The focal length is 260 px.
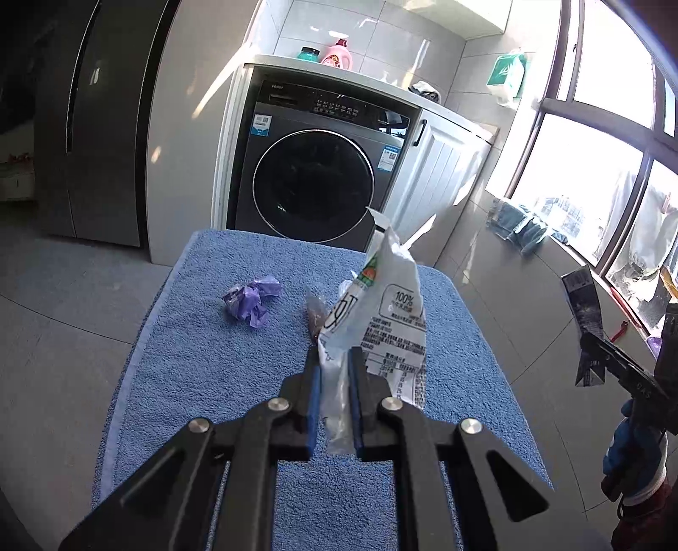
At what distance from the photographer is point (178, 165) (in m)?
0.77

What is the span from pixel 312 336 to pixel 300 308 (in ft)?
0.20

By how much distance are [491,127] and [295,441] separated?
137.3 centimetres

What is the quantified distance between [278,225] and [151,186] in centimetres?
57.3

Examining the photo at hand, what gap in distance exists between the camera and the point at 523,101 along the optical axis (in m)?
0.70

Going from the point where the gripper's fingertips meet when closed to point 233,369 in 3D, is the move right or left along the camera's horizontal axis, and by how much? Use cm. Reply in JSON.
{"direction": "left", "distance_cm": 11.9}

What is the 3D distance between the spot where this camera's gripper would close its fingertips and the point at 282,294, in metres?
0.29

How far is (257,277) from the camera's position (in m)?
0.41

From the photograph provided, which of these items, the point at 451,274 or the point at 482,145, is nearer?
the point at 482,145

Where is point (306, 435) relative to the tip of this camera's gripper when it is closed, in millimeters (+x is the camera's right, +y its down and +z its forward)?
(-8, 9, -63)

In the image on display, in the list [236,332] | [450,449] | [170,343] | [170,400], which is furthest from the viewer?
[236,332]

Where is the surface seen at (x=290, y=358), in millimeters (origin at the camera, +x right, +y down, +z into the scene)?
(-57, 90, 315)

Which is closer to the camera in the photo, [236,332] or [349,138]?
[236,332]

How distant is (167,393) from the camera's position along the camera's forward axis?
0.22 metres

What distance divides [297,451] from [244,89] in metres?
1.05

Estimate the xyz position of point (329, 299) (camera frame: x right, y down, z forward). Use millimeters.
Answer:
(-10, 21, 426)

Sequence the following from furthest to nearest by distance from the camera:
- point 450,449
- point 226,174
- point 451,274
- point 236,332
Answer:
point 451,274, point 226,174, point 236,332, point 450,449

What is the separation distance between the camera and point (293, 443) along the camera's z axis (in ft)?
0.21

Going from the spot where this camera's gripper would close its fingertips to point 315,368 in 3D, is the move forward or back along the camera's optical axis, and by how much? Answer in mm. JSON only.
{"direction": "back", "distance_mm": 28}

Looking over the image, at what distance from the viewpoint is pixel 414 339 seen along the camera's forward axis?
0.12 metres

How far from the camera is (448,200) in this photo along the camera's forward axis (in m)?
1.10

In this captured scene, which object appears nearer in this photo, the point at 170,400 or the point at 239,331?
the point at 170,400

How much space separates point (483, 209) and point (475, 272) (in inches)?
11.47

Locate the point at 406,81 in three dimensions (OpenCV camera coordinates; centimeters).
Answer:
(43.5, -125.0, 118.7)

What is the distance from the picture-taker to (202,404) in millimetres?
231

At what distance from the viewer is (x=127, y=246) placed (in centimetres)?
103.0

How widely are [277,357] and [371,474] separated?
7.05 inches
